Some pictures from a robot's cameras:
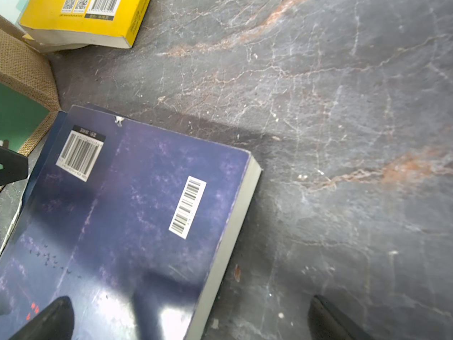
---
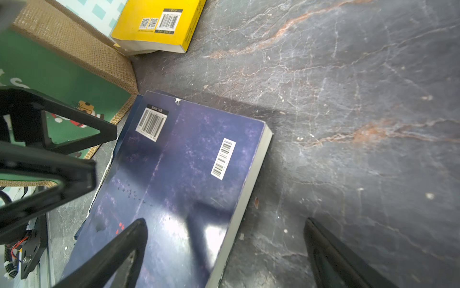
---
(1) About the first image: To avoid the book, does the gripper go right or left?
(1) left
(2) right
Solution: 2
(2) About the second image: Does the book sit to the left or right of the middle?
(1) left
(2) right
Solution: 1
